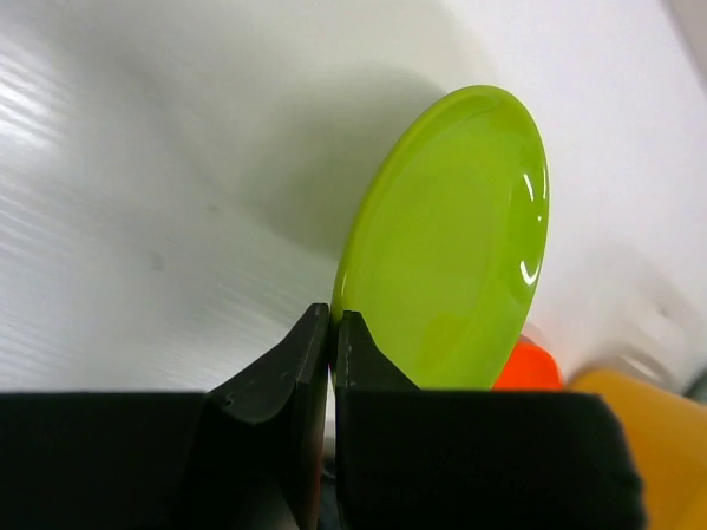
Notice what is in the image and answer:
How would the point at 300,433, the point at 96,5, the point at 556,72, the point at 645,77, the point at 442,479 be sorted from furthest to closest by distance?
the point at 645,77, the point at 556,72, the point at 96,5, the point at 300,433, the point at 442,479

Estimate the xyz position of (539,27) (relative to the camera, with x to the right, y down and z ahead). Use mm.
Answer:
(103, -131, 254)

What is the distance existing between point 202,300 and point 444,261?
0.112 metres

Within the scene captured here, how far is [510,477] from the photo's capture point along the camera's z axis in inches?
1.20

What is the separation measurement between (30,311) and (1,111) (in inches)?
2.95

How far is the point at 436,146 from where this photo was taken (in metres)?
0.187

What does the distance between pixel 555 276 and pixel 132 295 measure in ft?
0.900

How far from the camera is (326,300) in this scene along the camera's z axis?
245 millimetres

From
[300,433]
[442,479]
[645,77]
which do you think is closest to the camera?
[442,479]

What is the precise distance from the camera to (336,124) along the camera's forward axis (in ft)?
0.710

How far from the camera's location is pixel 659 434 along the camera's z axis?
318 millimetres

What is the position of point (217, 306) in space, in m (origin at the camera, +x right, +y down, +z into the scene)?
(-0.064, 0.019, 0.217)

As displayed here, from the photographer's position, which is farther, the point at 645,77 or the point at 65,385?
the point at 645,77

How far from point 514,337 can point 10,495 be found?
0.241 m

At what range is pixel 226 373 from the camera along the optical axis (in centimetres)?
23.0

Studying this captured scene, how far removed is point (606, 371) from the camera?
0.385 meters

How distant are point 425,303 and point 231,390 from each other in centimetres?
13.7

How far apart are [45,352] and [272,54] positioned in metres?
0.154

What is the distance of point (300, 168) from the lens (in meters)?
0.215

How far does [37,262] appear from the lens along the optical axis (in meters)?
0.177

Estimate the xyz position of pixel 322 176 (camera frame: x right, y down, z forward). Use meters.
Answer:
(-0.015, -0.042, 0.221)
